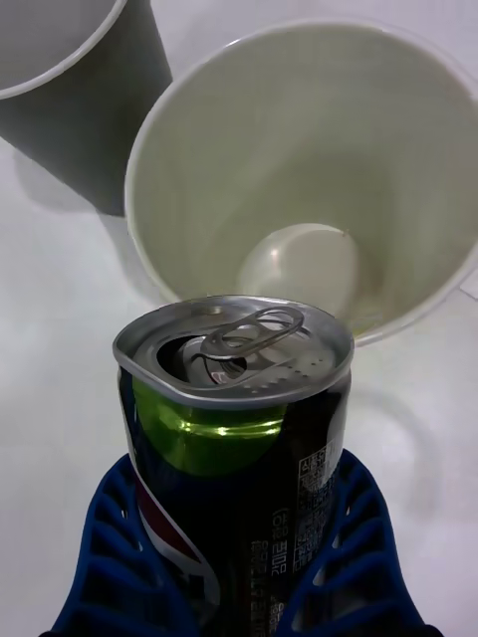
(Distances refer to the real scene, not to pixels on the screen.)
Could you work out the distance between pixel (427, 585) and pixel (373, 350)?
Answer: ~21.7cm
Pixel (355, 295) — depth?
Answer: ~41.4cm
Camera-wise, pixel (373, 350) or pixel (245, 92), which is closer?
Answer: pixel (245, 92)
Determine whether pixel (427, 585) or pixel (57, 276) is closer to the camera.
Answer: pixel (427, 585)
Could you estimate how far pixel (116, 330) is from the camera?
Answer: ~45.9cm
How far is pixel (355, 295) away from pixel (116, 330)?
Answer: ~27.3cm
